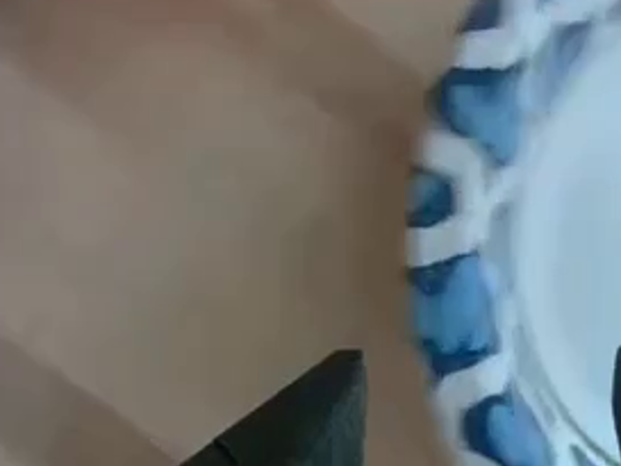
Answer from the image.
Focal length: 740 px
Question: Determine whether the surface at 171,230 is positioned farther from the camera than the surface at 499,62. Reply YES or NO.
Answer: YES

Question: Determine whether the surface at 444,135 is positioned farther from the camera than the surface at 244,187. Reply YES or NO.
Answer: NO

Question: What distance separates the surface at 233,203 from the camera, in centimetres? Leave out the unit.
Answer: 17.6

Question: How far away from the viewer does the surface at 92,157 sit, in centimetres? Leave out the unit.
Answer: 17.6

